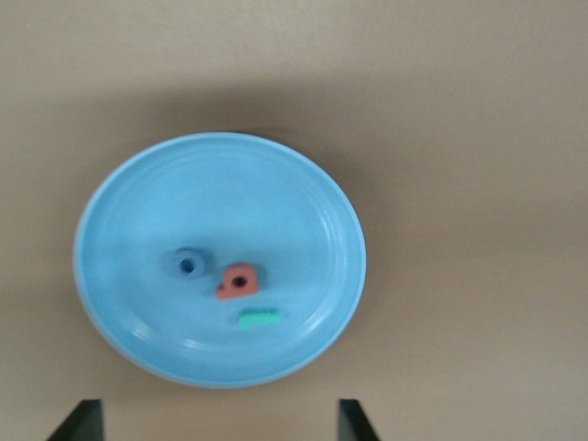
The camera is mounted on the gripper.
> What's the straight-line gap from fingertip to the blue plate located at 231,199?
About 154 millimetres.
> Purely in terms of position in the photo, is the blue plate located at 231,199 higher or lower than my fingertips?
Higher.
